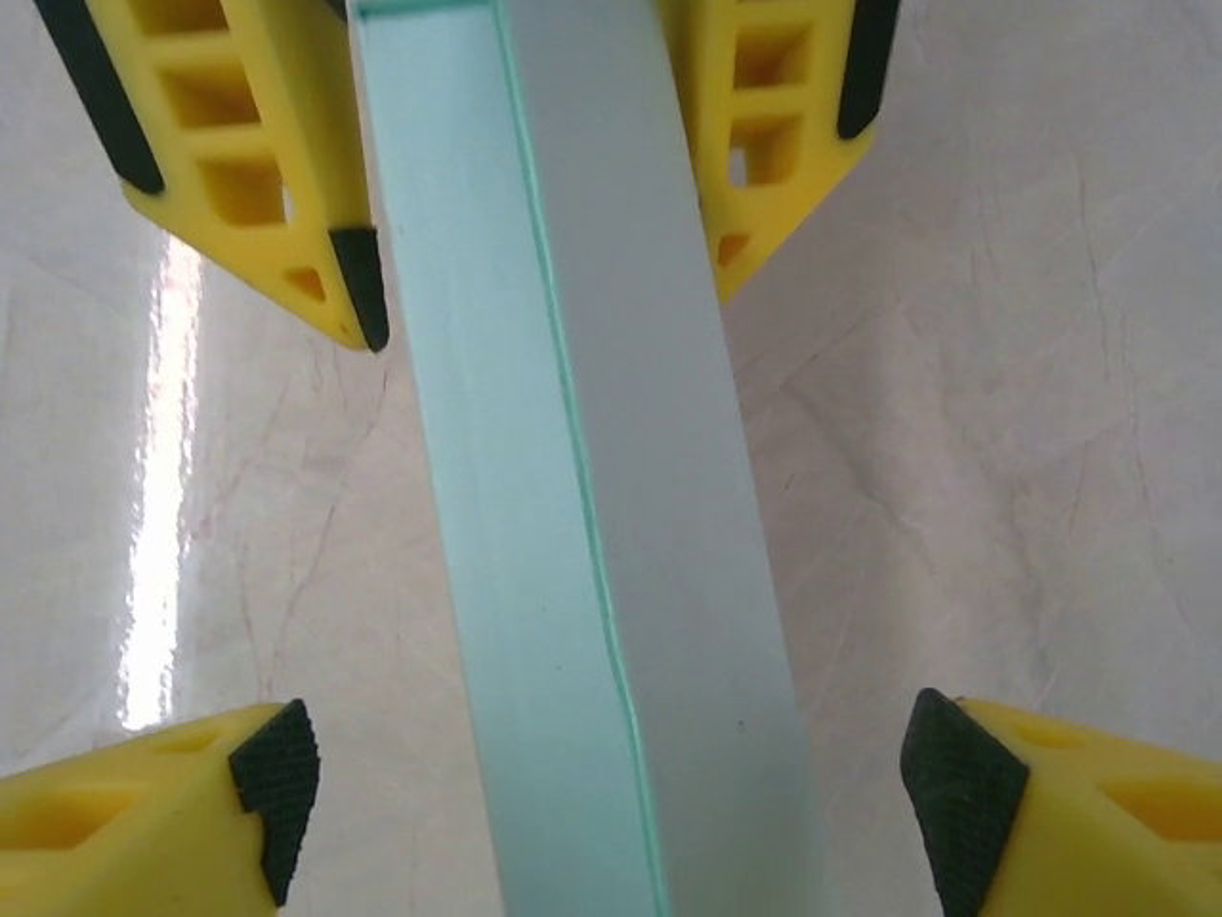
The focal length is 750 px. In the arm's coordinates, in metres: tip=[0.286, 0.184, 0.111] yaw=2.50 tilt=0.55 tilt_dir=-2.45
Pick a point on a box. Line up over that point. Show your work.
Box: at (573, 480)
Where the gripper would land: (614, 744)
Error right in the picture ≈ -0.005 m
Error up in the picture ≈ 0.032 m
Picture right, in the arm's axes = (cos(yaw), sin(yaw)) = (cos(2.50), sin(2.50)) = (-0.801, 0.598)
Picture up, in the arm's axes = (-sin(yaw), cos(yaw)) = (-0.598, -0.801)
Move = error right · picture right + error up · picture up = -0.005 · (-0.801, 0.598) + 0.032 · (-0.598, -0.801) = (-0.015, -0.029) m
Goal = tip + move = (0.286, 0.184) + (-0.015, -0.029) = (0.271, 0.155) m
Length of the move = √((-0.015)² + (-0.029)²) = 0.033 m
Already lined up (within 0.02 m)? 0.033 ≥ 0.02, so no
